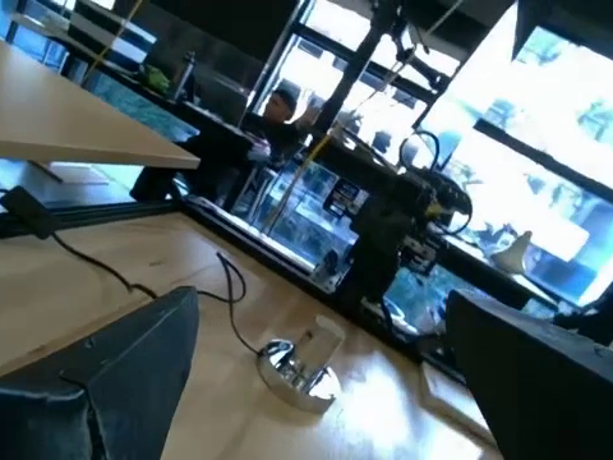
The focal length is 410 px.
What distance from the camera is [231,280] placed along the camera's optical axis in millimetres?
631

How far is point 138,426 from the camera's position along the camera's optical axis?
0.07 meters

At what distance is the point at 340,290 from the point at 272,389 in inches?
14.15

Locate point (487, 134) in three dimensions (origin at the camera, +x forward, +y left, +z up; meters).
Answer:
(3.042, -1.279, 0.677)

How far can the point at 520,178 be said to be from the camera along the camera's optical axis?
3.03 m

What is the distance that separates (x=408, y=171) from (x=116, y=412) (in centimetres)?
61.3

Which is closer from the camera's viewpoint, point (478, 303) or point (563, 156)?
point (478, 303)

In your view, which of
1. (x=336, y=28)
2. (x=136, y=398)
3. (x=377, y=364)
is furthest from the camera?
(x=336, y=28)

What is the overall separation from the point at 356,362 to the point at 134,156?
0.52 metres

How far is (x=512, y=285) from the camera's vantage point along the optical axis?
3.317 ft

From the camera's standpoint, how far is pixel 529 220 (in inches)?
119.79

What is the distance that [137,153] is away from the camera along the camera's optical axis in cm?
74.0

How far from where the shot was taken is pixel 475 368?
0.312 feet

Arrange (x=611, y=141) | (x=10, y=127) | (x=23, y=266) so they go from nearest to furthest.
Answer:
(x=23, y=266)
(x=10, y=127)
(x=611, y=141)

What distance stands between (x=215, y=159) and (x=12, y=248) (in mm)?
2131

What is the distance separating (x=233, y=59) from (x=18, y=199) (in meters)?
3.68

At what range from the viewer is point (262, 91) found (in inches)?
142.31

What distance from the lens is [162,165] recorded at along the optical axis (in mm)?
851

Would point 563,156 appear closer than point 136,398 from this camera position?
No

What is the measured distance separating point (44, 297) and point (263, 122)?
9.170 feet

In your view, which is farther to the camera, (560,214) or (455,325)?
(560,214)

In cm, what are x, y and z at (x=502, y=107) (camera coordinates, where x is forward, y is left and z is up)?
(298.9, -136.1, 85.2)

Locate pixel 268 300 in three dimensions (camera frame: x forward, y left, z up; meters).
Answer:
(0.638, 0.060, -0.110)
